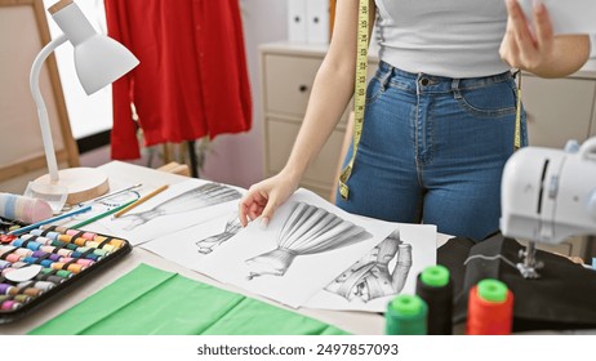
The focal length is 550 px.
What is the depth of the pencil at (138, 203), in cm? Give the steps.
Edge pixels: (113, 216), (168, 185)
Physical size parallel to the image plane ≈ 14.2 cm
Size in the image = sqrt((168 - 113)^2 + (216 - 185)^2) = 63 px
Distance from the camera = focal length * physical size / size in the image = 550 * 14.2 / 63 = 124.0 cm
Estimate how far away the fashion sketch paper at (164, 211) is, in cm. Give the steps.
Edge pixels: (113, 233), (238, 188)
Physical size parallel to the image plane ≈ 28.6 cm
Size in the image = sqrt((238 - 113)^2 + (233 - 188)^2) = 133 px
Distance from the camera = focal length * physical size / size in the image = 550 * 28.6 / 133 = 118.3 cm
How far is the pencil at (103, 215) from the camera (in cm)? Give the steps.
Edge pixels: (71, 228), (136, 200)
Physical size parallel to the image plane ≈ 14.9 cm
Size in the image = sqrt((136 - 71)^2 + (228 - 200)^2) = 71 px
Distance from the camera = focal length * physical size / size in the image = 550 * 14.9 / 71 = 115.4 cm
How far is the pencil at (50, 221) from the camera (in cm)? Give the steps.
Edge pixels: (10, 234), (91, 207)
Physical size parallel to the image plane ≈ 17.3 cm
Size in the image = sqrt((91 - 10)^2 + (234 - 207)^2) = 85 px
Distance from the camera = focal length * physical size / size in the image = 550 * 17.3 / 85 = 111.9 cm
